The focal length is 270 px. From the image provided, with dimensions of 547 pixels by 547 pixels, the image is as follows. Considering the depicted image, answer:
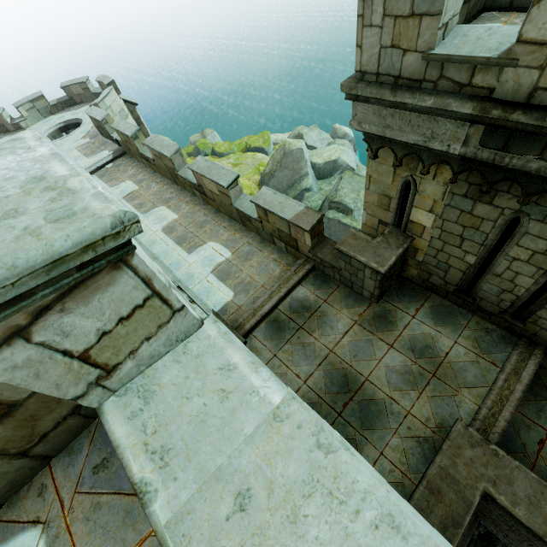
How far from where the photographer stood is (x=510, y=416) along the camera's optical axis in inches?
208

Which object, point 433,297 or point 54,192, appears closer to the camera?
point 54,192

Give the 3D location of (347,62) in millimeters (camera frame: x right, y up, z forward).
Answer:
(20223, 57629, 74812)

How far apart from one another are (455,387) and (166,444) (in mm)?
6578

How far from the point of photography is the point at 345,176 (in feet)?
73.4

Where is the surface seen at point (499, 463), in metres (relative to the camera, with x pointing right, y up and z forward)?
(3.74, -3.15, 4.52)

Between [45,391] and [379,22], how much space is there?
5.43 metres

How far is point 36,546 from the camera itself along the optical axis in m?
1.66

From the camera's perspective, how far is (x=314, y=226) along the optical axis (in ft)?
23.5

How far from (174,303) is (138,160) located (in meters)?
16.7

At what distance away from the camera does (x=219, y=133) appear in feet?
204

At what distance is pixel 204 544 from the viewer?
0.89 metres

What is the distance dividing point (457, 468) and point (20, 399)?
6020mm

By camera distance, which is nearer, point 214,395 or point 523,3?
point 214,395

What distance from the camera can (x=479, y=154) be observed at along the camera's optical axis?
404 centimetres

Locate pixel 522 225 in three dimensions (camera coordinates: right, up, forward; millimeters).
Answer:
(4121, 799, 4523)

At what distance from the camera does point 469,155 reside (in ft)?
13.6

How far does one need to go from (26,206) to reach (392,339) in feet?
23.1

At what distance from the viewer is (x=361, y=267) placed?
6562mm

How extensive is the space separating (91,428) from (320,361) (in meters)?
5.35

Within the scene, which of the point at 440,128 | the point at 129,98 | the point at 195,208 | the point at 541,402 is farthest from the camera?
the point at 129,98

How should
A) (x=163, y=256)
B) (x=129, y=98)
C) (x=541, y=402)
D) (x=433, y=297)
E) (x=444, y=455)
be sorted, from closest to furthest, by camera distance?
1. (x=444, y=455)
2. (x=541, y=402)
3. (x=433, y=297)
4. (x=163, y=256)
5. (x=129, y=98)
